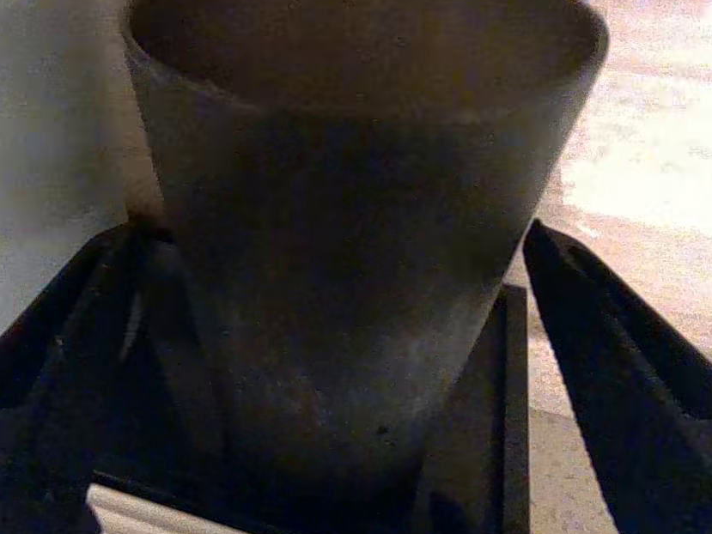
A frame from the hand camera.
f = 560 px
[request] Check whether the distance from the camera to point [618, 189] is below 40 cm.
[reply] yes
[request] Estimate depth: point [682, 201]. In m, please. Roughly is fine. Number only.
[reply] 0.20
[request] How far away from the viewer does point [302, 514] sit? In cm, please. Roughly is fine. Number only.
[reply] 14
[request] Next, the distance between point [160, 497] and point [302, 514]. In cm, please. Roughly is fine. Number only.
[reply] 4
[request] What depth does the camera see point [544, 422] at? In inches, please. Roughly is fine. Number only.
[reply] 10
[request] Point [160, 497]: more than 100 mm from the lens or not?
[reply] yes
